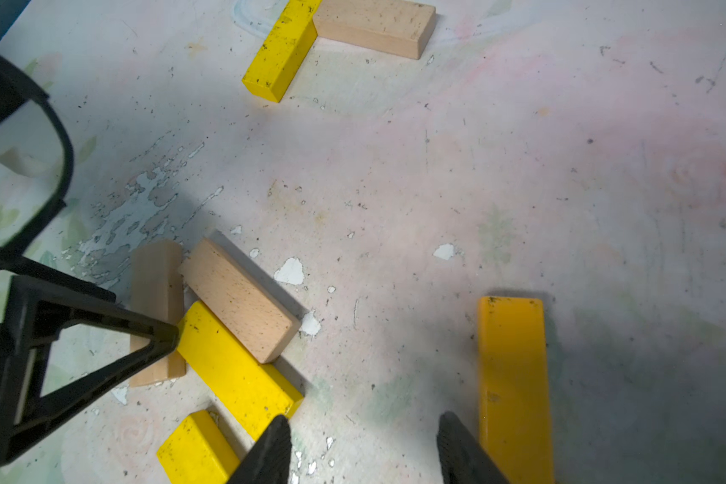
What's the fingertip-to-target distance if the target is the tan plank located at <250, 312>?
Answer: 4 inches
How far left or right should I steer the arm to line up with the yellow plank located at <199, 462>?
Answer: 4 inches left
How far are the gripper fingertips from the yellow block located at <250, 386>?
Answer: 4 inches
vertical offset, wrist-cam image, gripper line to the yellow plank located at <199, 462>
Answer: 3 inches down
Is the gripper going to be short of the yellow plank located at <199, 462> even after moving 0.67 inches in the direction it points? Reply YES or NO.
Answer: YES
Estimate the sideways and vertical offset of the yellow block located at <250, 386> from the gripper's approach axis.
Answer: 2 inches left / 2 inches down
